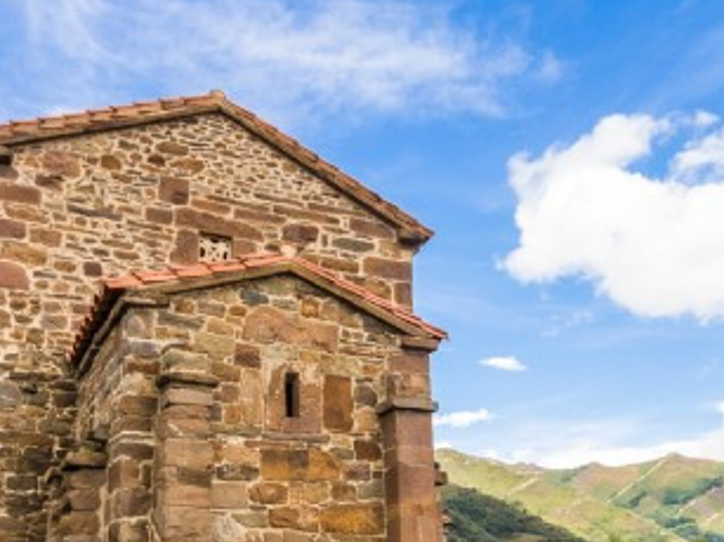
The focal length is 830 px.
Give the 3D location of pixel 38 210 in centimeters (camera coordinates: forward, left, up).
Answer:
(1289, 506, 90)

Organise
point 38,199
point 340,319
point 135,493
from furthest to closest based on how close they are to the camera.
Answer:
point 38,199 > point 340,319 > point 135,493

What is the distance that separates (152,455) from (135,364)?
1.09 metres

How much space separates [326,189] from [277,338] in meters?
5.03

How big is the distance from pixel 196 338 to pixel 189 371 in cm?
68

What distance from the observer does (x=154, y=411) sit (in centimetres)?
937

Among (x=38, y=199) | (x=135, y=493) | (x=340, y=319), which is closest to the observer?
(x=135, y=493)

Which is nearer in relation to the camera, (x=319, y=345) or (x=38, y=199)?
(x=319, y=345)

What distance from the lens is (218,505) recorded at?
29.8 ft

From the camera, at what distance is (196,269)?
10.2m

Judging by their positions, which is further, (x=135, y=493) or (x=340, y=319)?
(x=340, y=319)

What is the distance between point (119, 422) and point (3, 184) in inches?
213

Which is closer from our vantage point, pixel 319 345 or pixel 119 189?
pixel 319 345

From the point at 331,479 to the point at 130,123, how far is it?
714cm

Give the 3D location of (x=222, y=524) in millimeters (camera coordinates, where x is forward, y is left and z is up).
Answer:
(9068, 1598, -2881)

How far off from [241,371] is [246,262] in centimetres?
140

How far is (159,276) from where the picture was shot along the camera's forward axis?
9889mm

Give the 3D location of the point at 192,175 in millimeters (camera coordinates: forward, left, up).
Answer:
(14024, 2867, 1528)

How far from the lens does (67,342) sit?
1253 centimetres

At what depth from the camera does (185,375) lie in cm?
910

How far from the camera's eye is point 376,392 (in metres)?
10.5

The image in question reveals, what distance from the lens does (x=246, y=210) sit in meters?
14.1

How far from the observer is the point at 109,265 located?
13.1 m
